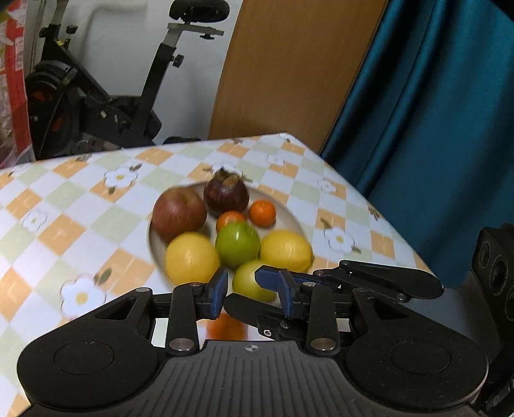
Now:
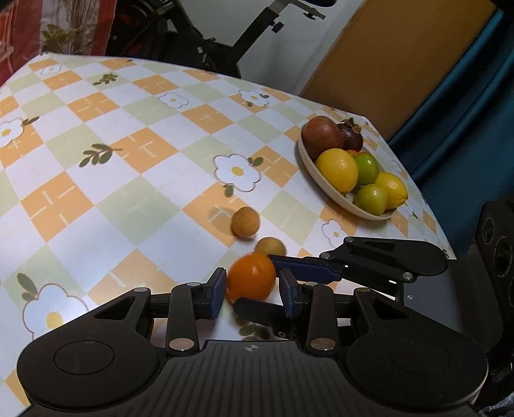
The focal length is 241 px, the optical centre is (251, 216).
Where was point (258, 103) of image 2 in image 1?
[125, 183]
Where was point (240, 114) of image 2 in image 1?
[98, 211]
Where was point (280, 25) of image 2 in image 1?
[180, 57]
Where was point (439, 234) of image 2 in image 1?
[401, 252]
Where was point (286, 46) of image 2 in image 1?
[202, 73]
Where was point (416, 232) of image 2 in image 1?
hidden
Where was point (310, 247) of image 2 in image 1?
hidden
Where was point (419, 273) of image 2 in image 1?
on the gripper
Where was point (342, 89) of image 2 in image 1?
[249, 110]
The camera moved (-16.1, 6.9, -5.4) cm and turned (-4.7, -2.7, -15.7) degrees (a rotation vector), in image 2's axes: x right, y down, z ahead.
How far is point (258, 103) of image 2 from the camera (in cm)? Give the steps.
Match in image 1: (125, 183)
Lens distortion: too large to triangulate
Depth by eye ≈ 37.7 cm
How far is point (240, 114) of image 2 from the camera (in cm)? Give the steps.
Match in image 1: (98, 211)
Lens distortion: too large to triangulate
Depth by eye ≈ 33.2 cm
